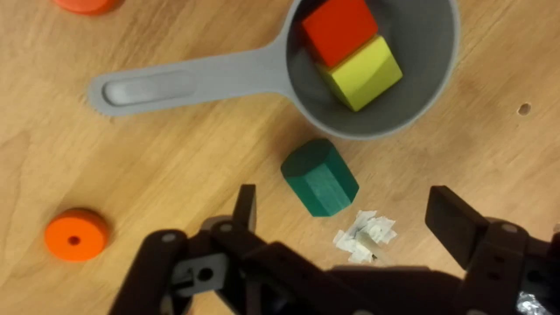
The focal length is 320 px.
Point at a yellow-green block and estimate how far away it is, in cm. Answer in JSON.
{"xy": [368, 72], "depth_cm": 17.7}
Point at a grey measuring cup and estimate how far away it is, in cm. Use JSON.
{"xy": [273, 68], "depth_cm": 14.2}
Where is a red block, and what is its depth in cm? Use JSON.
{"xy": [339, 25], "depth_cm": 16.1}
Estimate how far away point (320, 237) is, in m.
0.254
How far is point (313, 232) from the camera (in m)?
0.251
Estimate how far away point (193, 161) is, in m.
0.213
